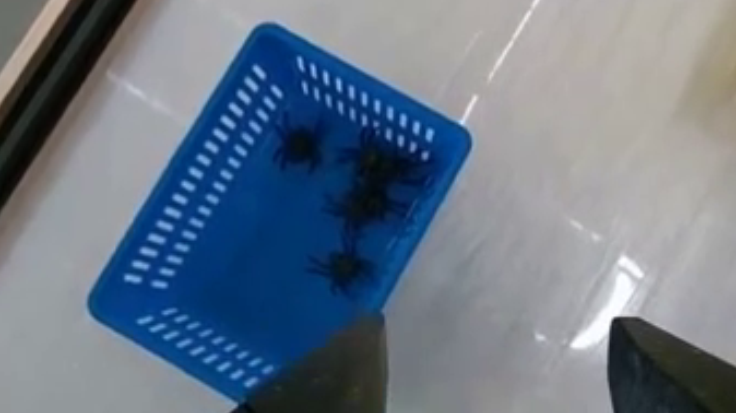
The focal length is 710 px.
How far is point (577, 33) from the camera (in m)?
0.38
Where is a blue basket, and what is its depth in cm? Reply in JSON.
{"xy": [208, 291], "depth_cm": 36.0}
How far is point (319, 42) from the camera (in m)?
0.38
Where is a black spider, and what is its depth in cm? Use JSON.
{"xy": [383, 169], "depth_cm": 36.3}
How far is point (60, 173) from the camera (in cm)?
37.1
